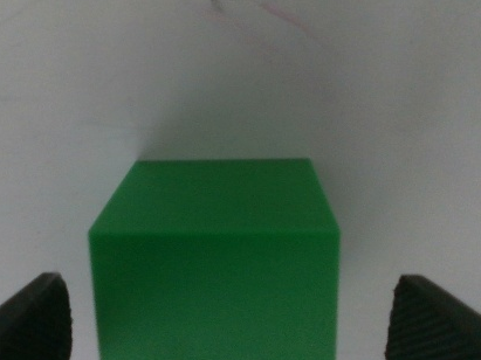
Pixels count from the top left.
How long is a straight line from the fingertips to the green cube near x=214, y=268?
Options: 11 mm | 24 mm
11 mm
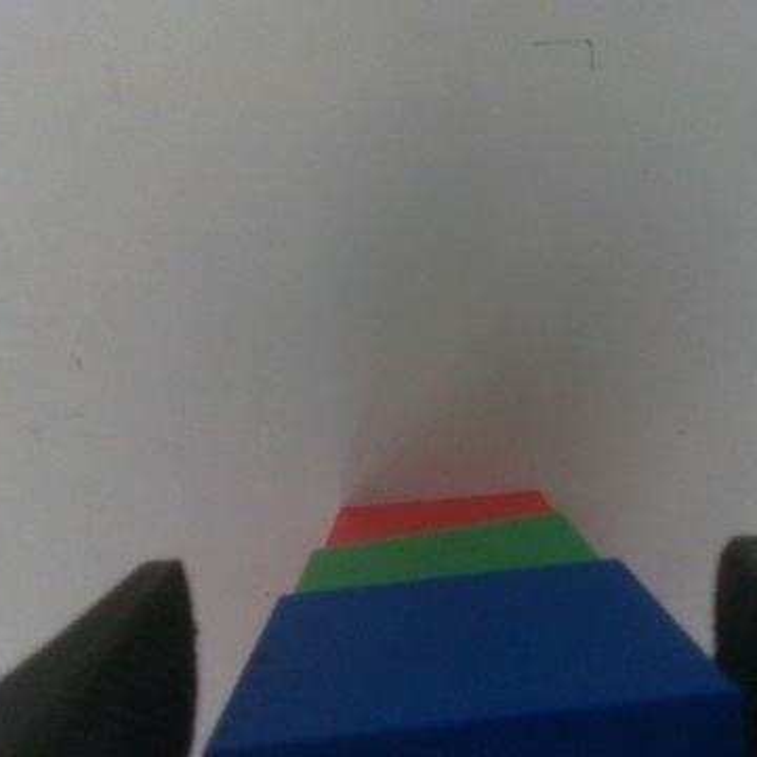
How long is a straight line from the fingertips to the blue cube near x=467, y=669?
6 mm
